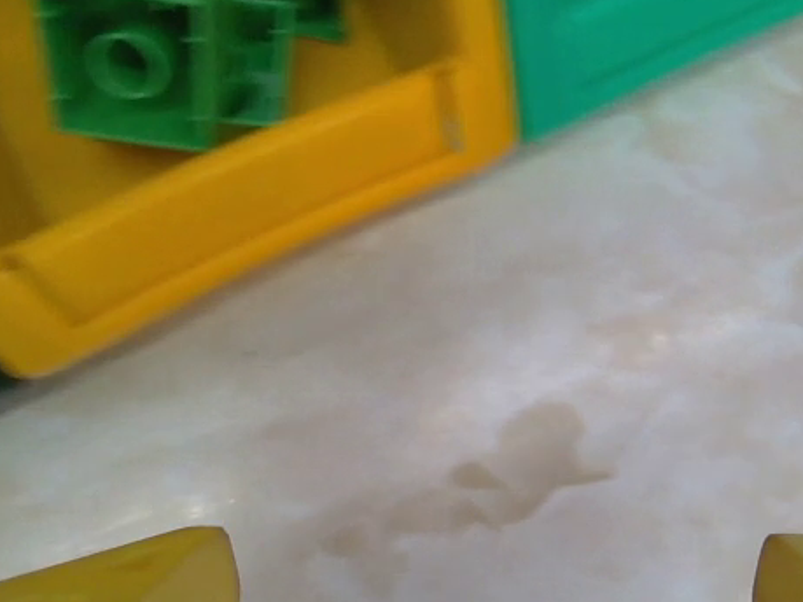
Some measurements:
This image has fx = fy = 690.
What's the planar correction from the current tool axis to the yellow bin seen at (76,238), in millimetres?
The gripper should go 80mm to the left and 28mm up.
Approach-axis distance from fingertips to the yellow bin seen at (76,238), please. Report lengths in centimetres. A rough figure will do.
About 5cm, forward only.
